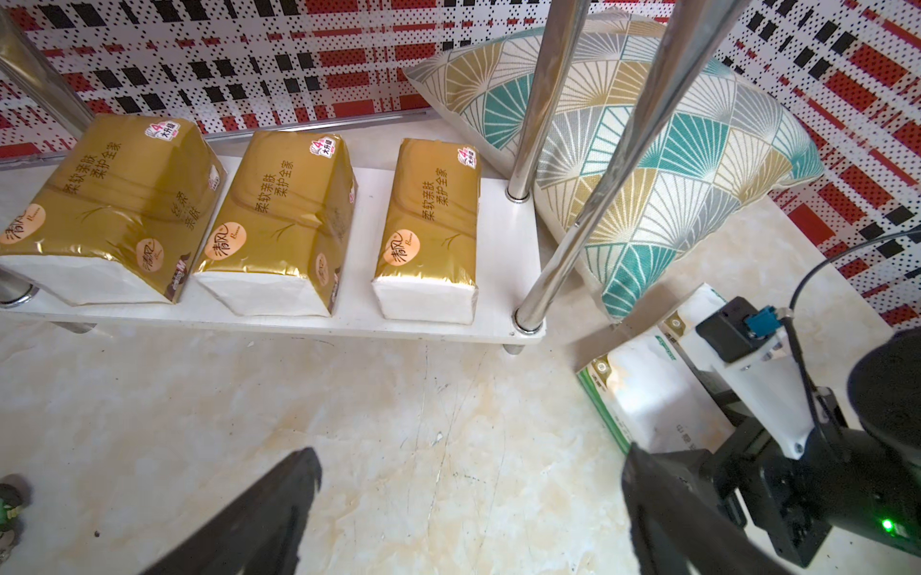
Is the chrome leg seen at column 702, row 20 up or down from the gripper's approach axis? Up
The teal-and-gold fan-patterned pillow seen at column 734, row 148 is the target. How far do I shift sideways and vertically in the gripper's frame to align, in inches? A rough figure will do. 11 inches to the right and 2 inches up
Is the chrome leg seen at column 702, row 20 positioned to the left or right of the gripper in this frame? Right
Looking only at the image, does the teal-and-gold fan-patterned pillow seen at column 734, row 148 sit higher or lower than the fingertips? Higher
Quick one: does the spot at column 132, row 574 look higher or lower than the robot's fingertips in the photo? Lower
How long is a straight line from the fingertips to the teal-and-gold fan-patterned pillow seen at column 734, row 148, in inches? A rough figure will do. 17 inches
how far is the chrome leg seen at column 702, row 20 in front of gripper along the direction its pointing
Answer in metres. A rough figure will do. 0.06 metres
